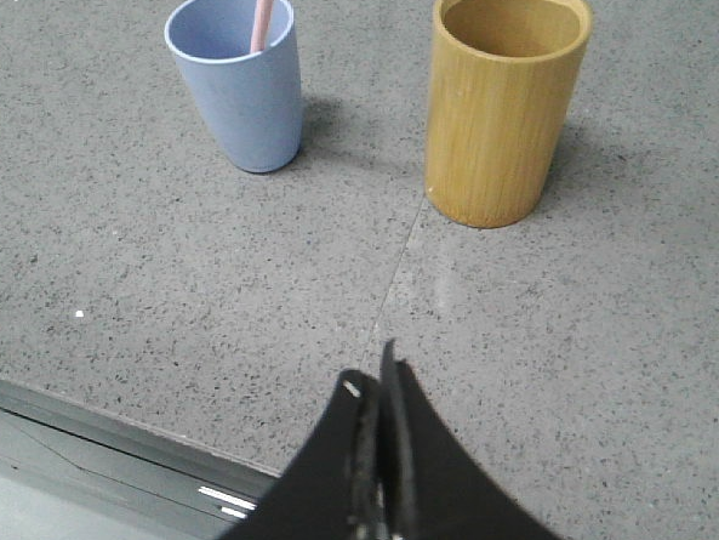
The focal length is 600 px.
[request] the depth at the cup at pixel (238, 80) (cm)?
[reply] 34.8 centimetres.
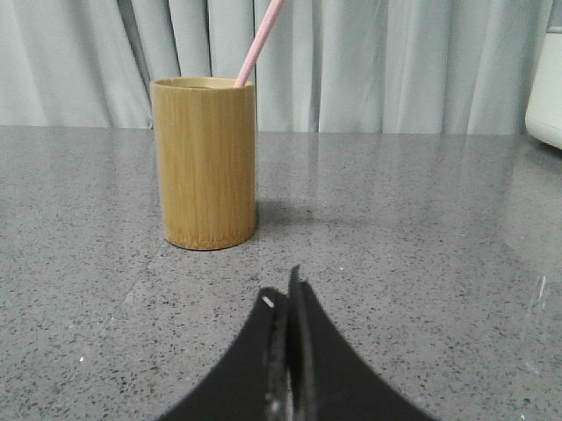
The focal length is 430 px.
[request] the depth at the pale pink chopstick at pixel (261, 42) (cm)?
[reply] 31.7 centimetres.
